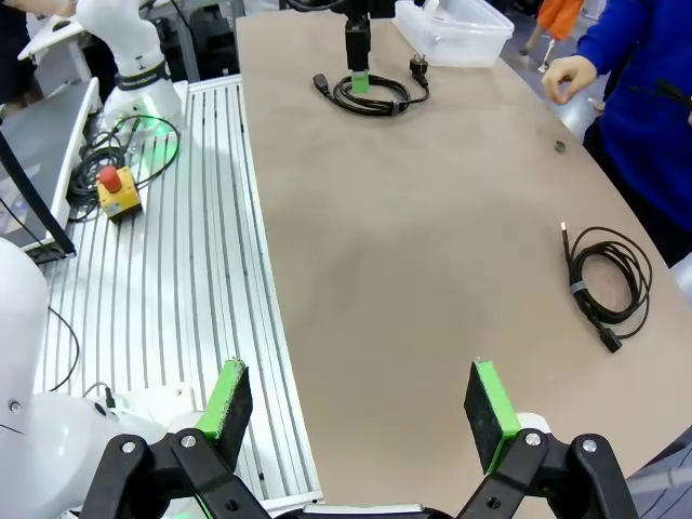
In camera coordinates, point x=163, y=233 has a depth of 0.67 metres.
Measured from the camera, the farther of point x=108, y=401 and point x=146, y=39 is point x=146, y=39.
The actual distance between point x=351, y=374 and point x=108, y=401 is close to 0.34 metres.
